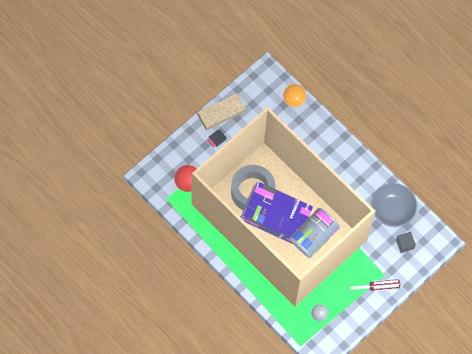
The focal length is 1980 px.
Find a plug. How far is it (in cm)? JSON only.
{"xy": [216, 139], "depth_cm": 514.2}
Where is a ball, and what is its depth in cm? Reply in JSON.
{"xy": [319, 313], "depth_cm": 494.8}
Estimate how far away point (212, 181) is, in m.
5.049
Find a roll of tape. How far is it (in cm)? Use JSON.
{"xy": [246, 175], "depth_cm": 508.1}
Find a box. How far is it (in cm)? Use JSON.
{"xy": [274, 212], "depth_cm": 497.2}
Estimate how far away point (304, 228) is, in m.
4.913
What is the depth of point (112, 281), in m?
5.696
